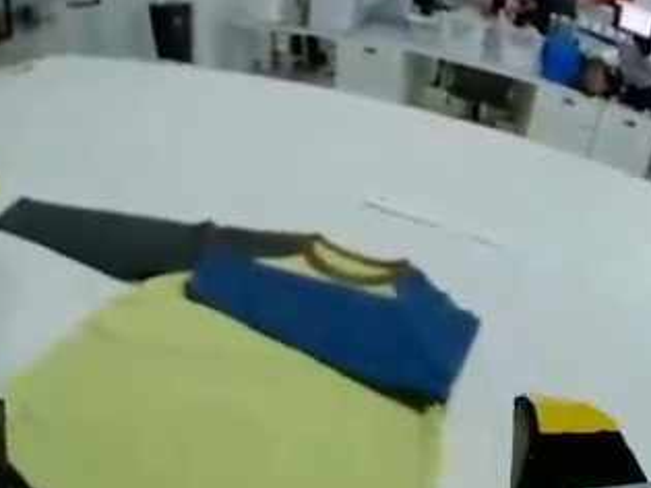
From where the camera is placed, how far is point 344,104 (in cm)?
113.2

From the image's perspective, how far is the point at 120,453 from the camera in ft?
0.955

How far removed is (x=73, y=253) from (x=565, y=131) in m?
2.393

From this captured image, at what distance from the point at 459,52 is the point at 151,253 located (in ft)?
7.419

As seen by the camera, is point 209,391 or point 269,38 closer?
point 209,391

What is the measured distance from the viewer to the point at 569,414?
0.098 m

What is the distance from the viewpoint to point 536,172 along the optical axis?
0.891m

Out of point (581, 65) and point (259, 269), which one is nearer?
point (259, 269)

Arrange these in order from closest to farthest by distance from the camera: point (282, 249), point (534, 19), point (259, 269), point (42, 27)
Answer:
point (259, 269) → point (282, 249) → point (534, 19) → point (42, 27)

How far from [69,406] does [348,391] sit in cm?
24.7

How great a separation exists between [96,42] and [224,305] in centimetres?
348.7

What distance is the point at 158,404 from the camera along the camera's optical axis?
0.338 m

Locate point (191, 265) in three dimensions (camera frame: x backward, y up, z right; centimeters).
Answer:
(-50.0, -2.7, -15.7)

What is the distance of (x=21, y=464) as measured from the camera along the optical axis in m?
0.254

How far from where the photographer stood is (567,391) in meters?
0.397

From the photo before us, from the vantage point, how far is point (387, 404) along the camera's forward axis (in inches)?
14.72

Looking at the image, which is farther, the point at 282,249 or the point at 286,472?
the point at 282,249

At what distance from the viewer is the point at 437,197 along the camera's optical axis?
2.393ft

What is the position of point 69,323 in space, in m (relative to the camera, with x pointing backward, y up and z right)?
(-0.392, -0.087, -0.260)

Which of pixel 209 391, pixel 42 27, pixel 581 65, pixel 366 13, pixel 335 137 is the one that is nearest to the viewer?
pixel 209 391

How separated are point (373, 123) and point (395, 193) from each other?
365mm

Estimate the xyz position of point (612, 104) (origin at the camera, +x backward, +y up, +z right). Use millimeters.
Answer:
(-1938, 705, 1606)

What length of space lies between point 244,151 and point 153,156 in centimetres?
17.1
